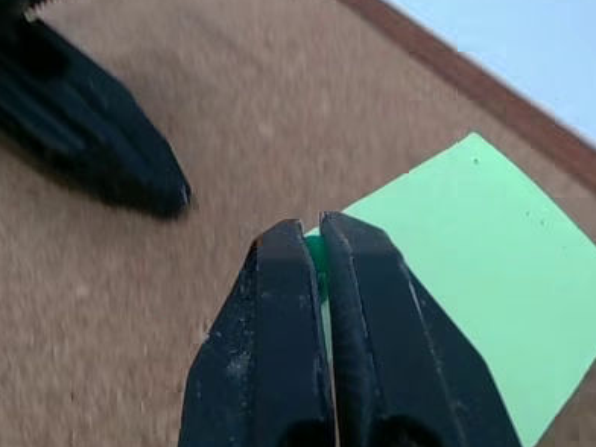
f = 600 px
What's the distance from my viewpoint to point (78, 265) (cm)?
16.5 centimetres

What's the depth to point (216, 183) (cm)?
19.1 centimetres

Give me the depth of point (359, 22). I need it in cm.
26.8 centimetres

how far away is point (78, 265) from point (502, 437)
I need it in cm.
13.2 centimetres

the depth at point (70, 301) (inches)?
6.2 inches

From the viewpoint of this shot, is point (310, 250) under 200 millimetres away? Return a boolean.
true

